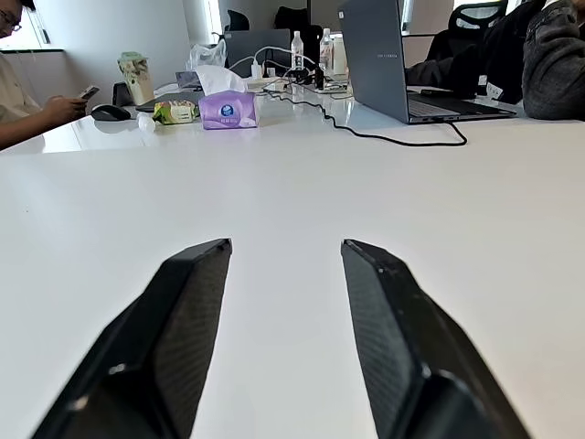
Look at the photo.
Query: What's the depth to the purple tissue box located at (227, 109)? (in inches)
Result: I'd say 23.0 inches.
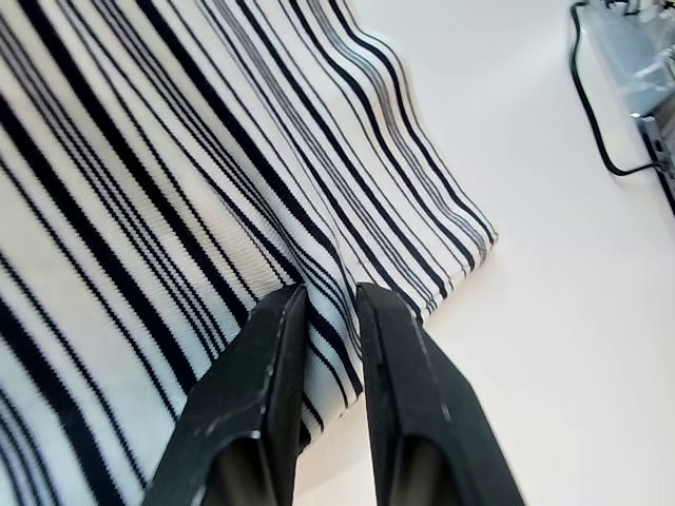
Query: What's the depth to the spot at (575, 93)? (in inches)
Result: I'd say 10.3 inches.
